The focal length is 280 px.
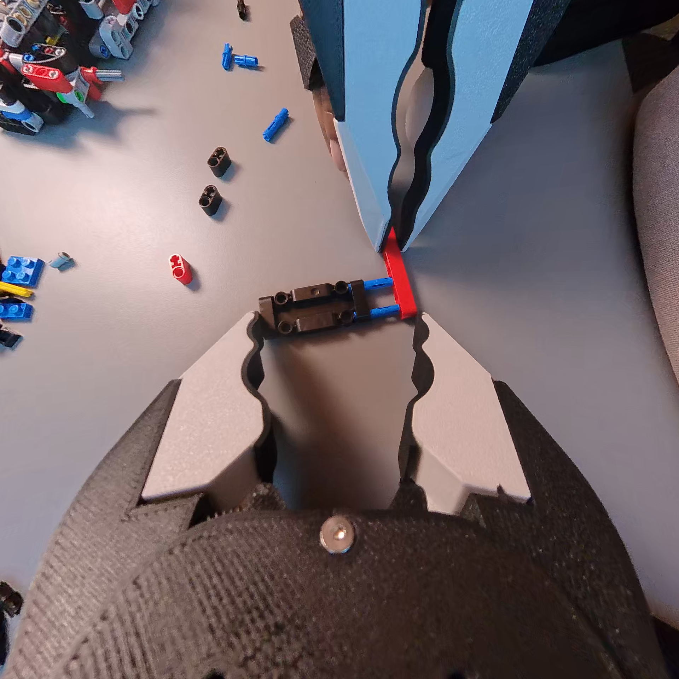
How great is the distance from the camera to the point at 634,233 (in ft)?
0.536

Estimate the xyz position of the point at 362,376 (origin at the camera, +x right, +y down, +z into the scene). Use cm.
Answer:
(1.2, 1.9, 14.8)

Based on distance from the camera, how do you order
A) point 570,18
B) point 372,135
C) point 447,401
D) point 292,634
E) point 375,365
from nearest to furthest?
1. point 292,634
2. point 447,401
3. point 372,135
4. point 375,365
5. point 570,18

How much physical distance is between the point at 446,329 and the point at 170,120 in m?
0.221

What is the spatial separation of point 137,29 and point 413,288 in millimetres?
277

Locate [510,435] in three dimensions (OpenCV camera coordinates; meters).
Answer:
(0.044, 0.024, 0.073)

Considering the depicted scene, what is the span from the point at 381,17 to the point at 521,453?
134mm

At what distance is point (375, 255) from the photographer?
0.164 m

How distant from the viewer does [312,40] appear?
3.64 inches

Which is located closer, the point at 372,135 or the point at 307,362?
the point at 372,135

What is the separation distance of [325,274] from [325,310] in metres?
0.022

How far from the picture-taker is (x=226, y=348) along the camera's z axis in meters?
0.104

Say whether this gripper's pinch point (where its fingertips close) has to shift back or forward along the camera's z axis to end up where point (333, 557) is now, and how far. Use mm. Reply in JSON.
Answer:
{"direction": "back", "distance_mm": 105}

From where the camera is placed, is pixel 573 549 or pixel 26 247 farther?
pixel 26 247

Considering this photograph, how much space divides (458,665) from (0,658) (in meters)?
0.200

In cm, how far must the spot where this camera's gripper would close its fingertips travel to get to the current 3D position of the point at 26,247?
18.9

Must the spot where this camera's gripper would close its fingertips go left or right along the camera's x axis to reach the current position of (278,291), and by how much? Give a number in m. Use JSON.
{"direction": "left", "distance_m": 0.034}

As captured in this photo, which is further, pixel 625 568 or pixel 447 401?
pixel 447 401

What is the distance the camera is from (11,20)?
15.5 cm

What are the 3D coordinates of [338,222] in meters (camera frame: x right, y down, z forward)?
(-0.001, -0.069, 0.169)

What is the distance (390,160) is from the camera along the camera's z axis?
0.119 metres

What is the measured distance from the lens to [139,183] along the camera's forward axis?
177 millimetres

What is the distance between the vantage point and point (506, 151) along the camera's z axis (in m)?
0.178

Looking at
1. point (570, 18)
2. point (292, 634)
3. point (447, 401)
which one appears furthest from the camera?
point (570, 18)

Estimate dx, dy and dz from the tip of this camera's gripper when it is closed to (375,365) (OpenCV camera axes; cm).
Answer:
(1.9, 2.8, -0.4)

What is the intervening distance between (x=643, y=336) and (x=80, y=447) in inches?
11.53

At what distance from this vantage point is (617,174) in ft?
0.567
